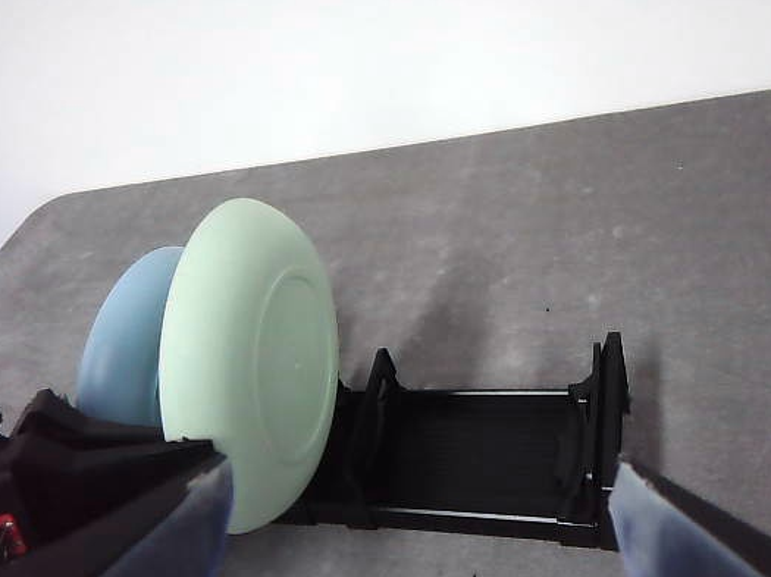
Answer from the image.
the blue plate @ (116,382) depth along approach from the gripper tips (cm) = 25.3
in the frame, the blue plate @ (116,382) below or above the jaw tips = above
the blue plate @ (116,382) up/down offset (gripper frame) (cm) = down 9.5
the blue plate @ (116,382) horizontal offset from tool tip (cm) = left 18.6
